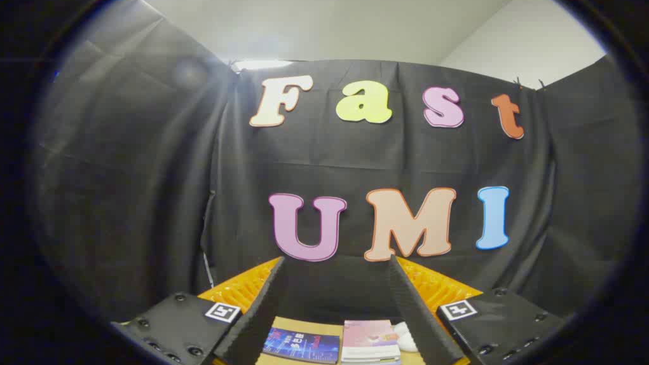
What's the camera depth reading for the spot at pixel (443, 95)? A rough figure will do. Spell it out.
eight hundred forty-eight millimetres
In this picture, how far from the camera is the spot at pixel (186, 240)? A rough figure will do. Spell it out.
seven hundred sixty-three millimetres
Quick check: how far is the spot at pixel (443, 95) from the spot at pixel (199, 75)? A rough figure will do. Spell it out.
one thousand two hundred ninety-four millimetres
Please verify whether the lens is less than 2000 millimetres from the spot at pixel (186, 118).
yes
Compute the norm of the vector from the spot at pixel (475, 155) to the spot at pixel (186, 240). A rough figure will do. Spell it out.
one thousand three hundred sixty-eight millimetres
